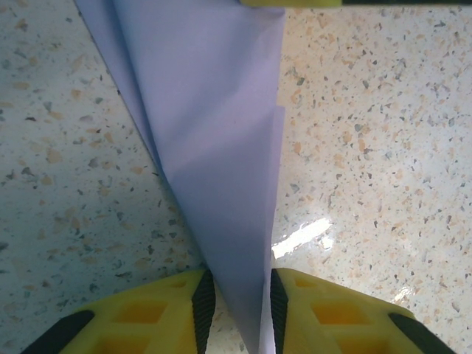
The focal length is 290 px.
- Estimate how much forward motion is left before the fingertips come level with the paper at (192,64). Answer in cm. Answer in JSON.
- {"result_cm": 2.4}
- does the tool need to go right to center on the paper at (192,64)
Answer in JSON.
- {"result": false}
